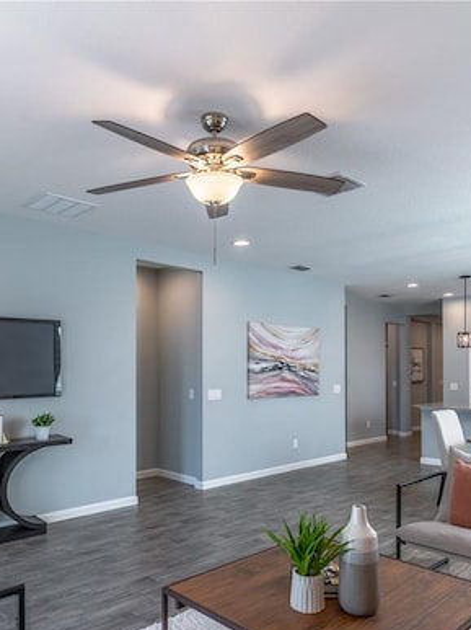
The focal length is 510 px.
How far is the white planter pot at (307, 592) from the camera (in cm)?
201.8
